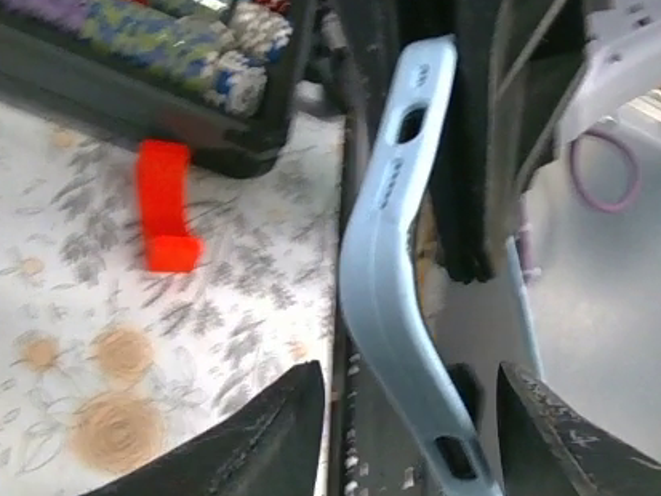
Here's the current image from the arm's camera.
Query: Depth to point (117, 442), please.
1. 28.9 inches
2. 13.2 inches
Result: 2.
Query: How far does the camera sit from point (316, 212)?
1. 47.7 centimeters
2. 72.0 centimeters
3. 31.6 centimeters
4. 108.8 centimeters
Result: 1.
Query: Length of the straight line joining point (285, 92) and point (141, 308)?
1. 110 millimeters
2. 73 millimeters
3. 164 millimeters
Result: 3.
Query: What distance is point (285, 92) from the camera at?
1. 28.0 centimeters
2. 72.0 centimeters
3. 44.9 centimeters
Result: 3.
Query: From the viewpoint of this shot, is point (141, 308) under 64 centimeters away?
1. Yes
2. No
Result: 1.
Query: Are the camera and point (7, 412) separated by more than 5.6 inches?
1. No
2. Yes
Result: 2.
